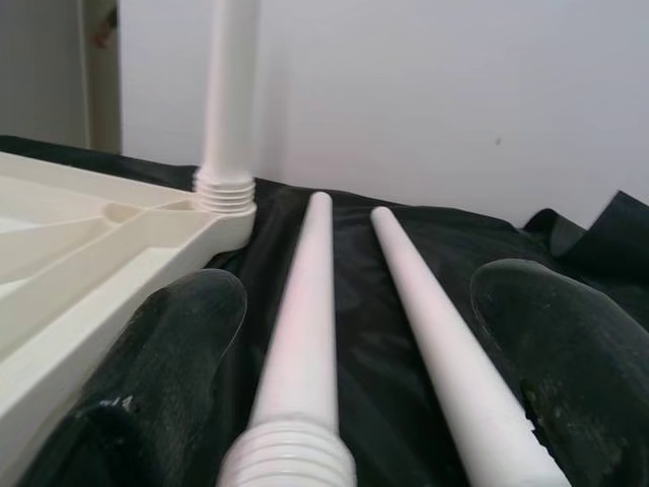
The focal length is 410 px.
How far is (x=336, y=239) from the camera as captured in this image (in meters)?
0.420

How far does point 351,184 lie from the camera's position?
20.35 inches

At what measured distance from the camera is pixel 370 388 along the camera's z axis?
223 mm

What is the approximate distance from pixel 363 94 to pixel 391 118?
0.044 meters

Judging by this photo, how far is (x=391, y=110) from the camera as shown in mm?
493

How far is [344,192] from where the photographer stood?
1.713 ft

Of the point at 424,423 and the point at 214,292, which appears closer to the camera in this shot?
the point at 214,292

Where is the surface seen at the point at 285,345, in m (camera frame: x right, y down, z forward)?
(-0.018, 0.051, 0.194)

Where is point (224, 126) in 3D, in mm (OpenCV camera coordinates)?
(-92, -104, 382)

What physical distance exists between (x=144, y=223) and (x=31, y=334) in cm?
13.2

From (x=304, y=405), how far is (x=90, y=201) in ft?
0.966

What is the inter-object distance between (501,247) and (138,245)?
395 millimetres

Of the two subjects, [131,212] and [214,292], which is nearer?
[214,292]

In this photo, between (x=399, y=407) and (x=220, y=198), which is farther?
(x=220, y=198)

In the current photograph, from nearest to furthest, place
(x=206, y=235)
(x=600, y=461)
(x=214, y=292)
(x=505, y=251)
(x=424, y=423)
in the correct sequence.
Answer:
(x=600, y=461)
(x=214, y=292)
(x=424, y=423)
(x=206, y=235)
(x=505, y=251)

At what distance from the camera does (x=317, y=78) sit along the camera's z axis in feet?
1.582

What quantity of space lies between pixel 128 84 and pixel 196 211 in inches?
10.10

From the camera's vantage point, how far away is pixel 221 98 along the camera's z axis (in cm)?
37.5

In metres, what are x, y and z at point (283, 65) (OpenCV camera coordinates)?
(-0.046, -0.201, 0.477)

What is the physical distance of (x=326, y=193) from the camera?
1.708ft

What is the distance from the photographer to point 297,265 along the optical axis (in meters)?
0.299

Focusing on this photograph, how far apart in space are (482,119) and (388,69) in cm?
12.8

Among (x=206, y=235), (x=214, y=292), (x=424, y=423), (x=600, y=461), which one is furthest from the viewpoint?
(x=206, y=235)
